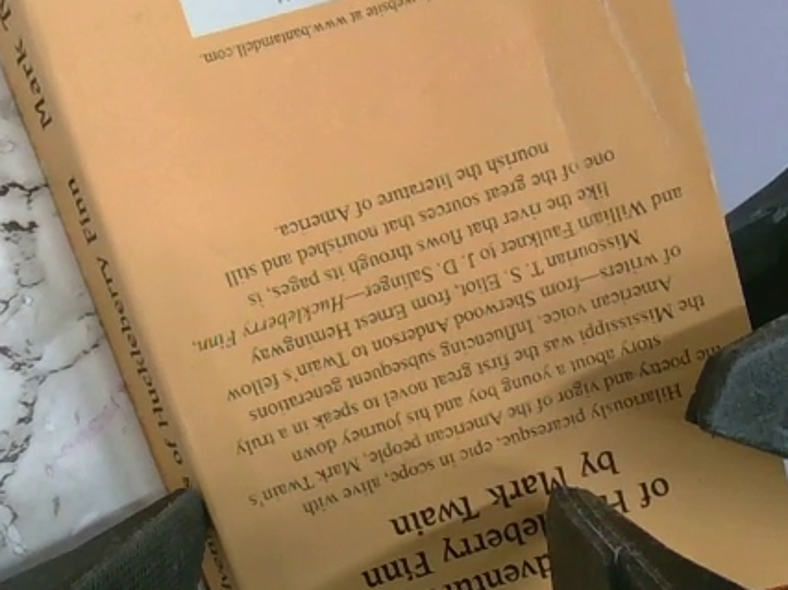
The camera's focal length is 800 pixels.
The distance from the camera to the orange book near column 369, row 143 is 13.9 cm.
